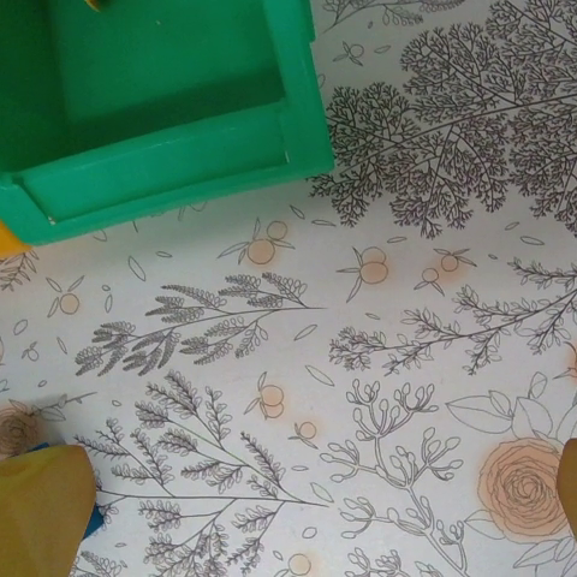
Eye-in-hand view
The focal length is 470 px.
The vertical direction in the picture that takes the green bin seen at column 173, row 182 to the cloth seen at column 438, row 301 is down.
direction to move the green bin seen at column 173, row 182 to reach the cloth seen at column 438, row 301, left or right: right
